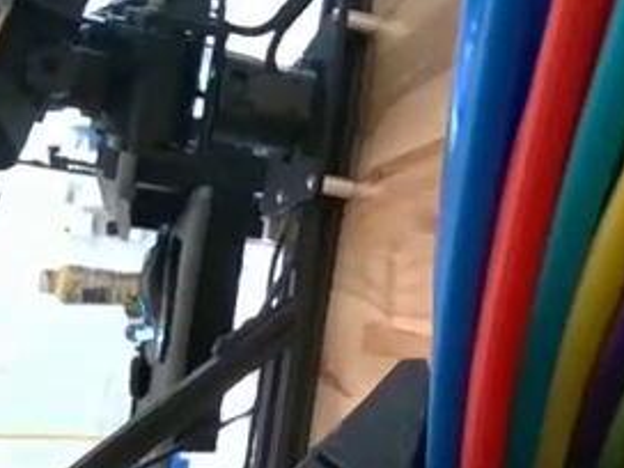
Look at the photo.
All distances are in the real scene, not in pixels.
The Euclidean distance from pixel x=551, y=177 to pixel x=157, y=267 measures 101.6 centimetres.
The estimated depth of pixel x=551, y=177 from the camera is 6.0 centimetres.
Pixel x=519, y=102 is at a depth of 6.1 centimetres.
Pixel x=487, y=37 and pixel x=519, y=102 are 0.6 centimetres apart.
